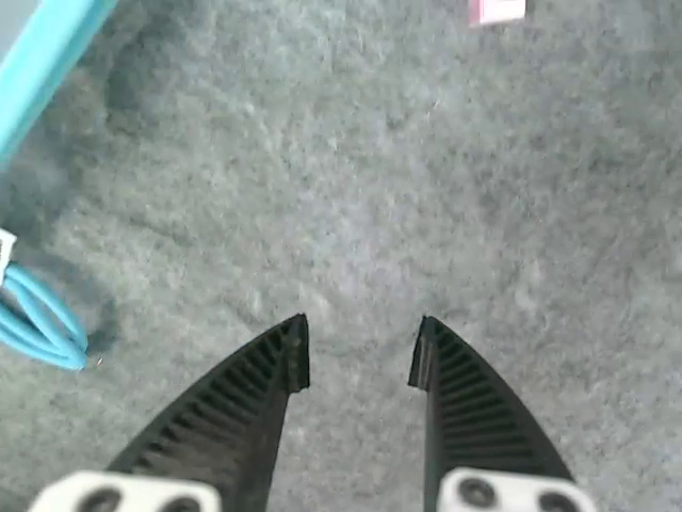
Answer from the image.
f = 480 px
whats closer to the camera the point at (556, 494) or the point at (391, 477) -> The point at (556, 494)
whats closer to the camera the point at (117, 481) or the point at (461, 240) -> The point at (117, 481)
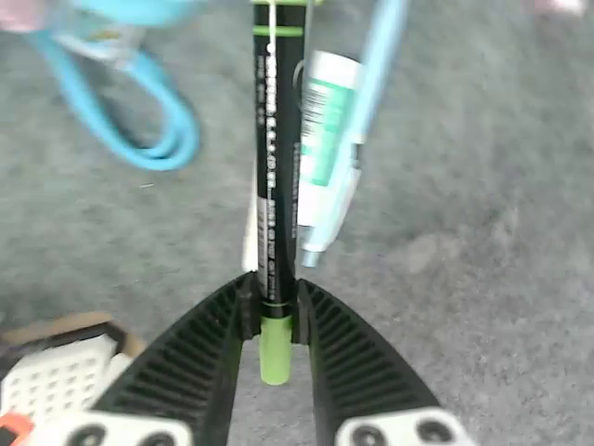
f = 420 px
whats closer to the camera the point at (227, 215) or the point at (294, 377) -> The point at (227, 215)
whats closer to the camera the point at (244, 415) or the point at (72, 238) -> The point at (72, 238)
